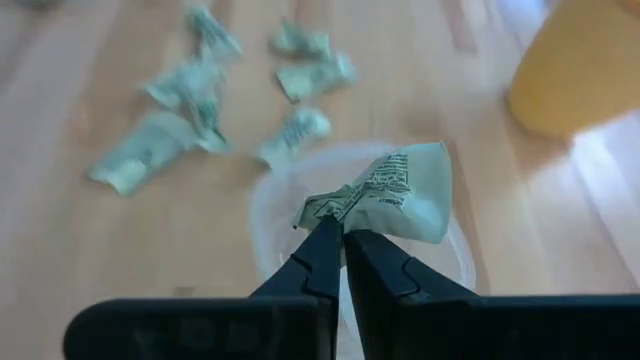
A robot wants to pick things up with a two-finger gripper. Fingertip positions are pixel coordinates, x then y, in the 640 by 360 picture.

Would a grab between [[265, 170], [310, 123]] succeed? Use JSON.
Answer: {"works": false, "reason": "finger_hits_object"}

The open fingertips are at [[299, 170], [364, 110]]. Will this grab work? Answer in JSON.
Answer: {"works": false, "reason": "slips"}

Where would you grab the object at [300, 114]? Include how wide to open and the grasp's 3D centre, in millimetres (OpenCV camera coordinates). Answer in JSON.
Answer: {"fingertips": [[250, 171], [327, 113]], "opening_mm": 71, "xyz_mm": [-16, -25, 213]}

